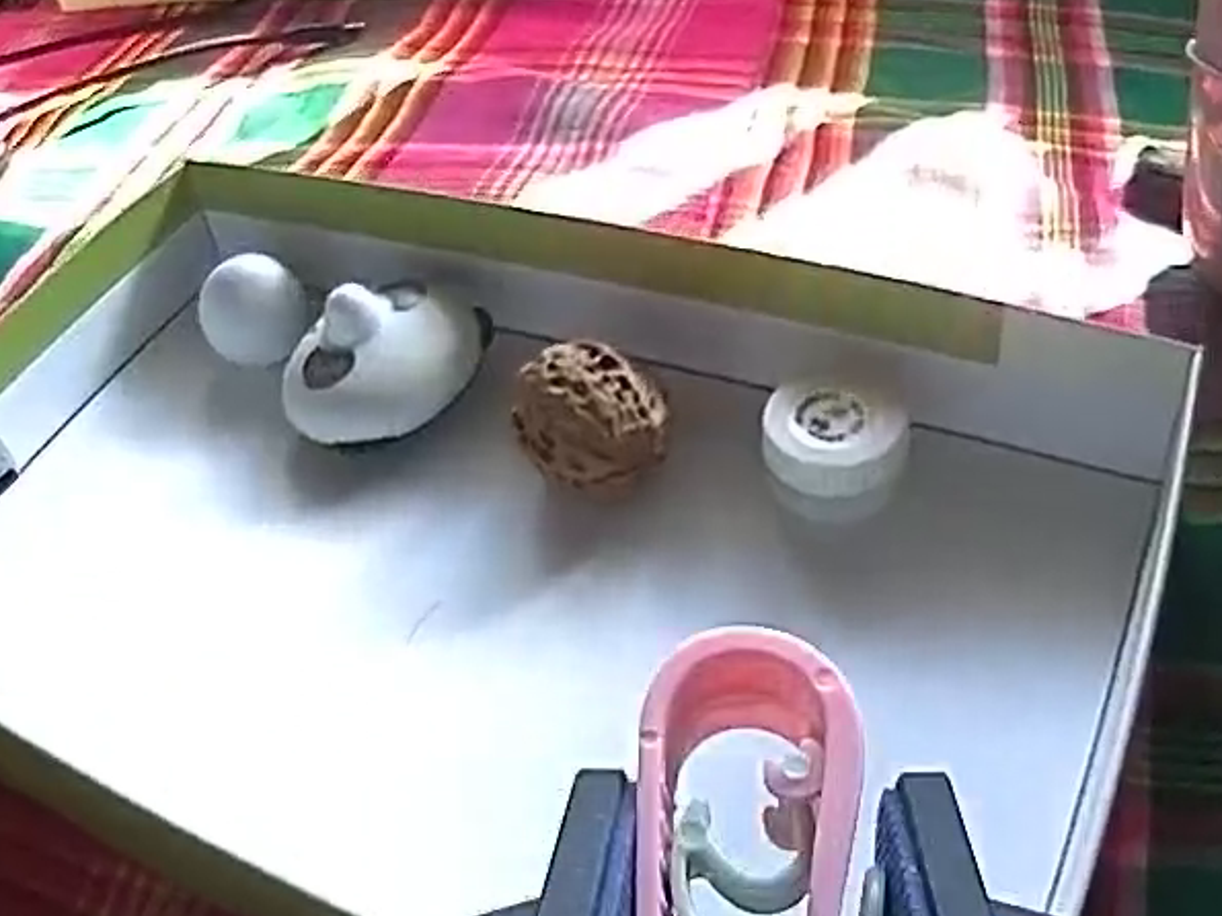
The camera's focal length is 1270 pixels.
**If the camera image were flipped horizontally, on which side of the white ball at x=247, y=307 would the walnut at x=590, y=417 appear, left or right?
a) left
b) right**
a

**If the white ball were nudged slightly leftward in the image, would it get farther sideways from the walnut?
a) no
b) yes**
b

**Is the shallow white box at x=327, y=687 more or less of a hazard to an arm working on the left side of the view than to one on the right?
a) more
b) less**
a

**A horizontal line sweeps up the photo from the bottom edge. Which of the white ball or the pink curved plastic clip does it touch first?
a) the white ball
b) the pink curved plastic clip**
b

